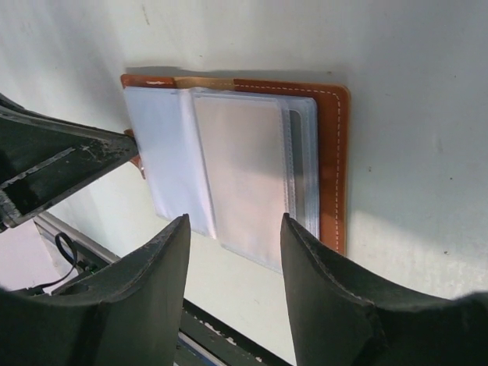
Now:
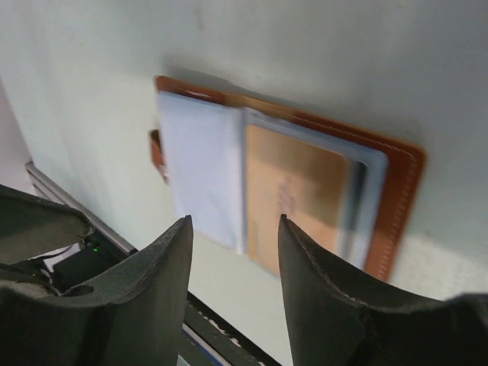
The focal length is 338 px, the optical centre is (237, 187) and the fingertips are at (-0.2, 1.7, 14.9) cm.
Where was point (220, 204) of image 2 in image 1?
[188, 189]
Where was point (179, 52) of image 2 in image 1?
[135, 52]
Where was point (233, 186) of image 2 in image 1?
[195, 166]
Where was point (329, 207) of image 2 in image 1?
[275, 163]
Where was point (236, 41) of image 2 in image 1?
[177, 27]
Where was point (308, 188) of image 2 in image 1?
[255, 150]
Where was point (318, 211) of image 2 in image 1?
[267, 168]
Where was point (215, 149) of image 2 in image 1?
[176, 132]
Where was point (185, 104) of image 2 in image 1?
[146, 95]
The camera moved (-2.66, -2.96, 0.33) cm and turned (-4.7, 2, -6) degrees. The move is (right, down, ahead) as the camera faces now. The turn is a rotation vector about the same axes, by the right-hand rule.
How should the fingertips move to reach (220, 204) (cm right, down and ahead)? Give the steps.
Same point in image 1: (188, 189)
Lens distortion: small
With the camera's turn undone = (188, 189) rotated by (4.7, -2, 6) degrees = (177, 155)
Shift in y = 155 - 204 = -49 px
Pixels from centre = 155 - 187 = -32 px
Depth = (focal length * move down - pixels from centre * move ahead) / shift = (338 * (-2.96) - (-32) * 0.33) / (-49) = (-1000.48 - (-10.56)) / (-49) = -989.92 / (-49) = 20.2 cm
Right of the camera = (x - centre x) * depth / focal length = (220 - 237) * 20.2 / 338 = -1.0 cm
Down from the camera = (y - centre y) * depth / focal length = (204 - 187) * 20.2 / 338 = 1.0 cm
Offset = (right, down, depth) - fingertips = (-1.0, 1.0, 20.2) - (-0.2, 1.7, 14.9) = (-0.8, -0.7, 5.3) cm
If I closed now, would that point be between the fingertips? no
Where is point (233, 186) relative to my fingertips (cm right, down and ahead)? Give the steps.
Same point in image 1: (195, 166)
Lens distortion: small
With the camera's turn undone = (195, 166) rotated by (4.7, -2, 6) degrees = (186, 133)
Shift in y = 133 - 186 = -53 px
Pixels from centre = 133 - 187 = -54 px
Depth = (focal length * move down - pixels from centre * move ahead) / shift = (338 * (-2.96) - (-54) * 0.33) / (-53) = (-1000.48 - (-17.82)) / (-53) = -982.66 / (-53) = 18.5 cm
Right of the camera = (x - centre x) * depth / focal length = (233 - 237) * 18.5 / 338 = -0.2 cm
Down from the camera = (y - centre y) * depth / focal length = (186 - 187) * 18.5 / 338 = -0.1 cm
Offset = (right, down, depth) - fingertips = (-0.2, -0.1, 18.5) - (-0.2, 1.7, 14.9) = (0.0, -1.8, 3.6) cm
If I closed now, would that point be between the fingertips? no
